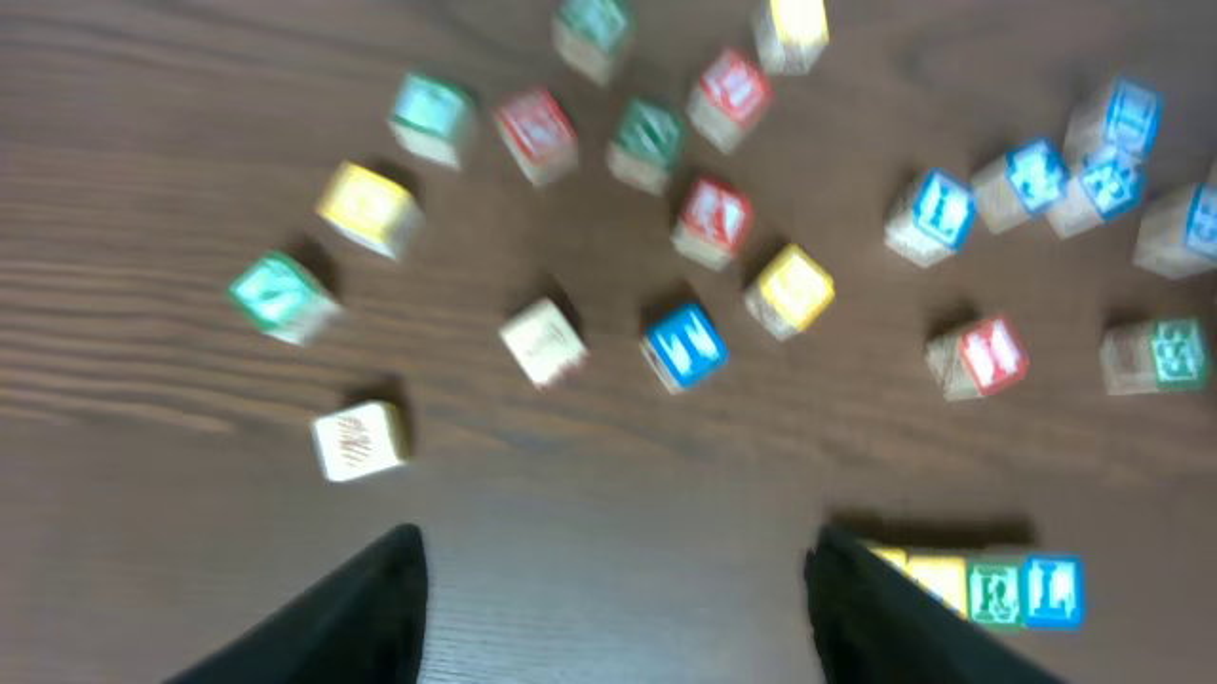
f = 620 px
Determine whether the yellow block at (795, 284) is wider than 1 inch. Return a boolean. Answer: true
Please report the distance between the lens and the yellow block at (795, 284). Measure in inches. Answer: 12.4 inches
